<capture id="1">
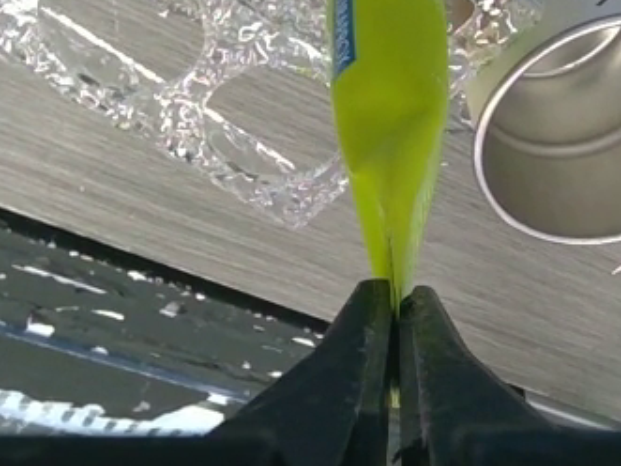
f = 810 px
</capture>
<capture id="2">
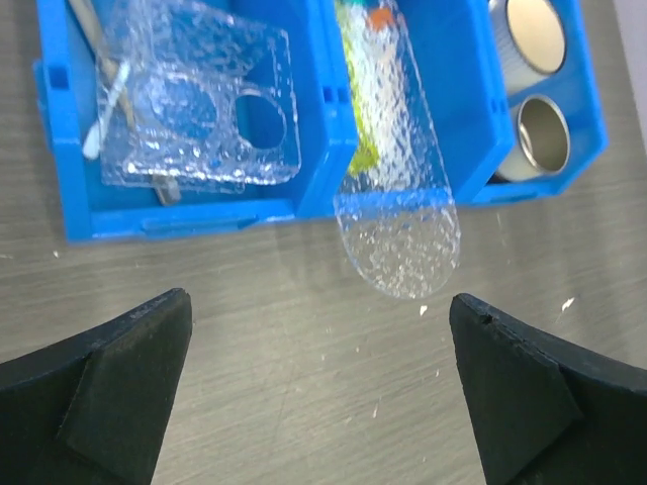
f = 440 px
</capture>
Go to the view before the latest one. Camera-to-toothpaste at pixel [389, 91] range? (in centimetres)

15.0 cm

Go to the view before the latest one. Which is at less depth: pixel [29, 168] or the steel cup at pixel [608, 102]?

The steel cup at pixel [608, 102]

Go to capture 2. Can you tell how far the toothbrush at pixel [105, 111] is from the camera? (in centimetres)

27.6 cm

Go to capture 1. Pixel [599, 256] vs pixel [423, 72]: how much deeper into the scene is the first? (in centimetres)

21.6 cm

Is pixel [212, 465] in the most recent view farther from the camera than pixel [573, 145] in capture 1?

Yes

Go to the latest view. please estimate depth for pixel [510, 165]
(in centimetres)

41.4 cm

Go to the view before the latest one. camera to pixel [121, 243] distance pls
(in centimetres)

36.0 cm

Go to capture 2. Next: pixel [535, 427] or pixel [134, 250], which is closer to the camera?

Pixel [535, 427]

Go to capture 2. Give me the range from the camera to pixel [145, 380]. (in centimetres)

11.0 cm

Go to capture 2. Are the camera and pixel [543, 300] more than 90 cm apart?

No

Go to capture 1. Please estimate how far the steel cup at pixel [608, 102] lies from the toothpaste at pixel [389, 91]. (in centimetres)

15.3 cm

